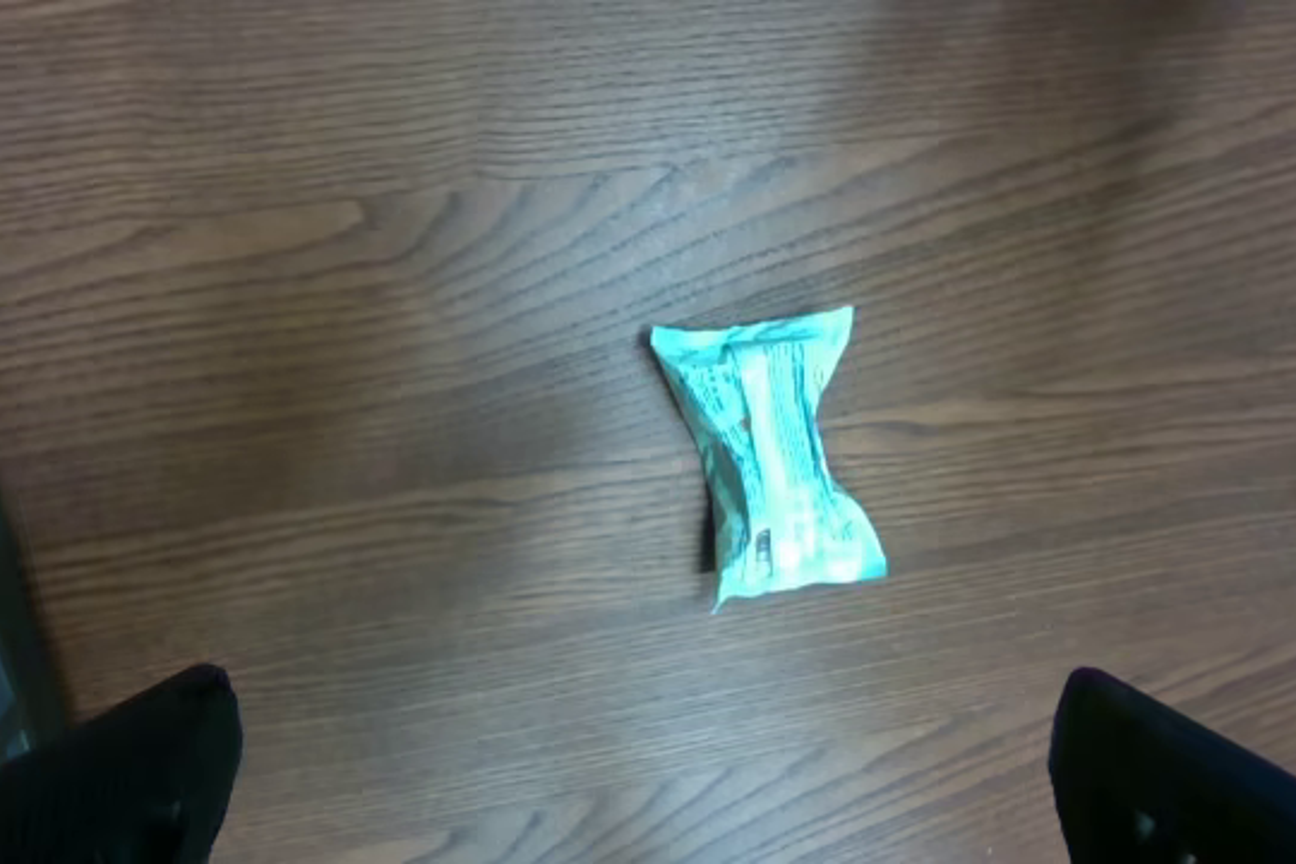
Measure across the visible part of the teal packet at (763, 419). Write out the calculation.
Real span ≈ 11.8 cm
Endpoints: (751, 324), (787, 588)
Span in the image = √((787 - 751)² + (588 - 324)²) = 266 px
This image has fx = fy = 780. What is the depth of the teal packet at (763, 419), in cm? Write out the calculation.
Depth = focal length × real span / span in the image = 780 × 11.8 / 266 = 34.6 cm
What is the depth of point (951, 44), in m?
0.34
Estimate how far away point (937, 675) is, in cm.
39.3
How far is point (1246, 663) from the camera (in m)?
0.42
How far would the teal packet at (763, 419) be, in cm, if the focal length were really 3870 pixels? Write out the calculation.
Depth = focal length × real span / span in the image = 3870 × 11.8 / 266 = 171.7 cm
